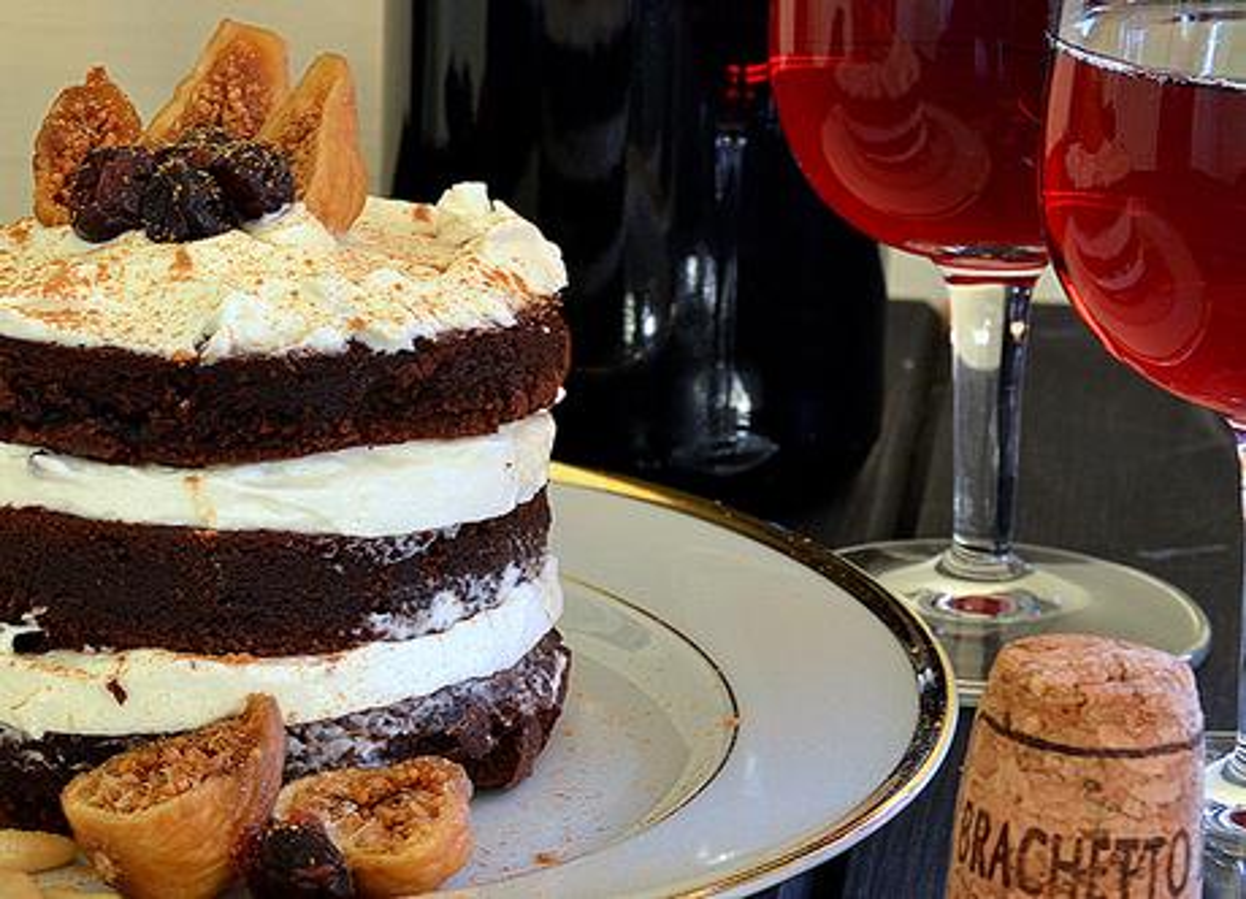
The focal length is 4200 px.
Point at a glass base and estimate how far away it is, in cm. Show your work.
Position in the image: (1033, 605)
Opposite edges: (838, 551), (1206, 621)
Apparent size = √((1206 - 838)² + (621 - 551)²) = 375 px
Actual size ≈ 7.2 cm
Depth = focal length × actual size / apparent size = 4200 × 7.2 / 375 = 80.6 cm
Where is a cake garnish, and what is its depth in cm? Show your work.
Position in the image: (204, 147)
Opposite edges: (36, 174), (356, 123)
Apparent size = √((356 - 36)² + (174 - 123)²) = 324 px
Actual size ≈ 5.5 cm
Depth = focal length × actual size / apparent size = 4200 × 5.5 / 324 = 71.3 cm
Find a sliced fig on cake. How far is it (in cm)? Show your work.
Position in the image: (323, 142)
Opposite edges: (312, 63), (337, 231)
Apparent size = √((337 - 312)² + (231 - 63)²) = 170 px
Actual size ≈ 2.9 cm
Depth = focal length × actual size / apparent size = 4200 × 2.9 / 170 = 71.6 cm
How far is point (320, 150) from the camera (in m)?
0.71
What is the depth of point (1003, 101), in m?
0.76
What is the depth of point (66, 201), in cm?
70.5
